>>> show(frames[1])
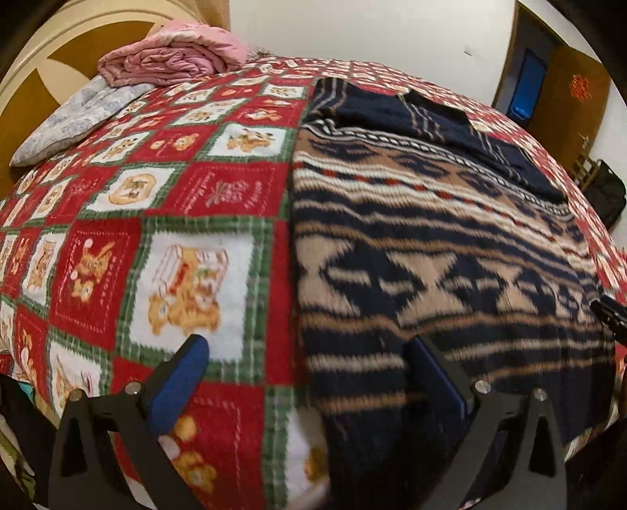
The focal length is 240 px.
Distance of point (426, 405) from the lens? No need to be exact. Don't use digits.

three inches

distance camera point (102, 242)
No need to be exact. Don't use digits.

five inches

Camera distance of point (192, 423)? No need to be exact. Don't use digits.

four inches

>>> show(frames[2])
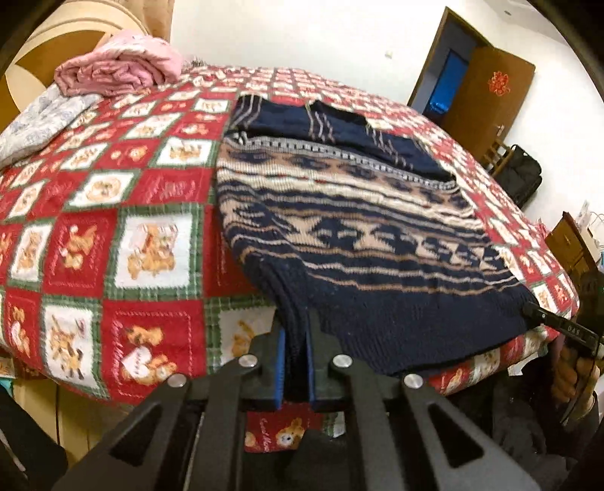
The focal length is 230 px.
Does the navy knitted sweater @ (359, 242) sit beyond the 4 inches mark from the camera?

yep

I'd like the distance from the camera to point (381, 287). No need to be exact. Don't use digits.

eight inches

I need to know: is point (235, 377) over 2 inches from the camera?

yep

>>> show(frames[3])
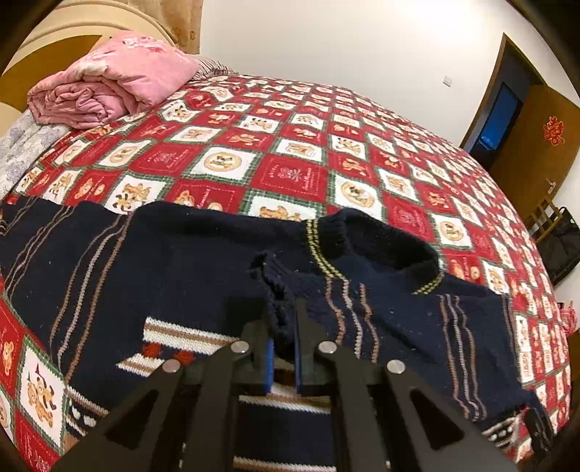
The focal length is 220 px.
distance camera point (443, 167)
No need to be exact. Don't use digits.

twenty inches

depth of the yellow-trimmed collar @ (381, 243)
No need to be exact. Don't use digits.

eight inches

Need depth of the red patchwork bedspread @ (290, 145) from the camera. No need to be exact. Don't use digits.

fourteen inches

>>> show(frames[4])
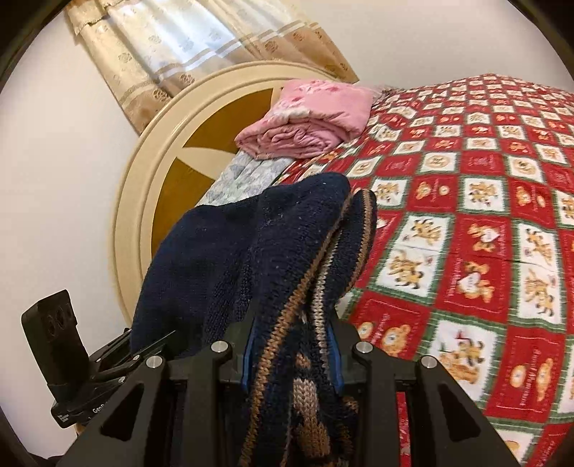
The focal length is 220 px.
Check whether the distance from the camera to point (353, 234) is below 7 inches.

yep

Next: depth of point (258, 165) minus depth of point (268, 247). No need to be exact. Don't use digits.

twenty-nine inches

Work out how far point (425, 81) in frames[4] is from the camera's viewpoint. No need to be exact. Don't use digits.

forty-two inches

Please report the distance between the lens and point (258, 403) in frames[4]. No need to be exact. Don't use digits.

three inches

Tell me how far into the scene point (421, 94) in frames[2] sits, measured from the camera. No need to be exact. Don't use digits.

one hundred seventeen inches

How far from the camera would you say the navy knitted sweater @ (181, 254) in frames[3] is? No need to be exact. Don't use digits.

seven inches

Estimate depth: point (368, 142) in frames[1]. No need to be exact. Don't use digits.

eight inches

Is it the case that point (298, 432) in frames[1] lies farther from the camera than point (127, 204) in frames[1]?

nope

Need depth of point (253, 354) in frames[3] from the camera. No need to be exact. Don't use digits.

three inches

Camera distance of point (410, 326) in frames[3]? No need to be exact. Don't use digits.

seven inches

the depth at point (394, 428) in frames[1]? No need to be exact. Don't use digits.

three inches

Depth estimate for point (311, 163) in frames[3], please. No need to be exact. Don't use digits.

twelve inches

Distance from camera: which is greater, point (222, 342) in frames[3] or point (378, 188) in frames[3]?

point (378, 188) in frames[3]

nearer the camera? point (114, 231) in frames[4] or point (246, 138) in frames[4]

point (114, 231) in frames[4]

